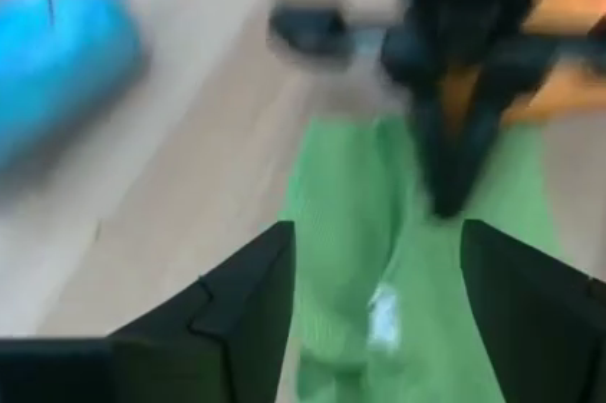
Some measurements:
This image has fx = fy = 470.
Pointing the fingers straight at the cloth located at (394, 357) calls for a shift of 1.4 cm right and 9.2 cm down.
The remaining forward travel before the fingers are even with the cloth located at (394, 357) is 6.3 cm.
To point straight at the blue towel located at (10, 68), the robot's hand shifts in its camera picture up.
I need to move sideways to line up with the blue towel, and the move is 17.4 cm left.
